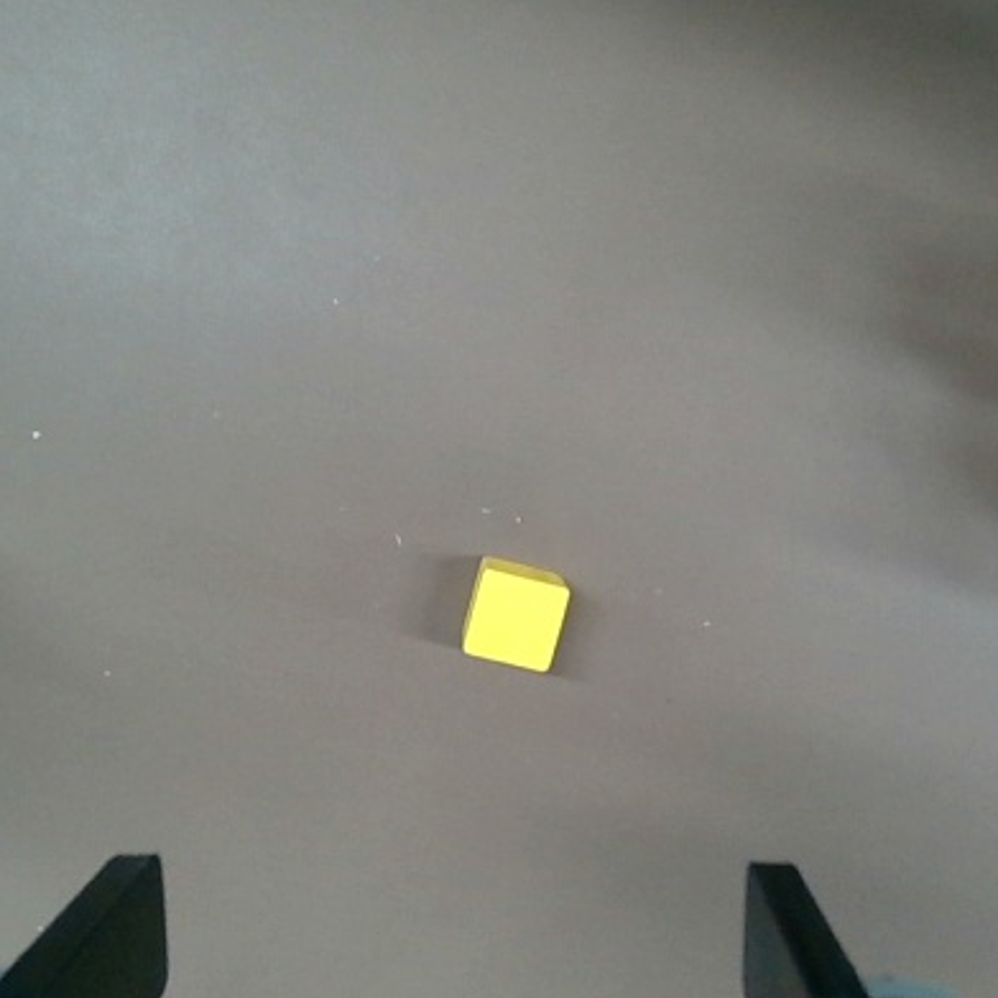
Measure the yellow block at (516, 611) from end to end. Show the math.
True size ~ 5.4 cm
Endpoints: (504, 661), (528, 567)
Size in the image = sqrt((528 - 504)**2 + (661 - 567)**2) = 97 px
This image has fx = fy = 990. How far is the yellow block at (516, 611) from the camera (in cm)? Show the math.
Distance from the camera = focal length * true size / size in the image = 990 * 5.4 / 97 = 55.1 cm
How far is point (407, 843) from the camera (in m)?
0.614
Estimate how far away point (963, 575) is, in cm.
60.9
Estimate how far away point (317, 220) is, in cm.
56.7
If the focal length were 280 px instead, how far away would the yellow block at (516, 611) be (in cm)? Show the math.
Distance from the camera = focal length * true size / size in the image = 280 * 5.4 / 97 = 15.6 cm
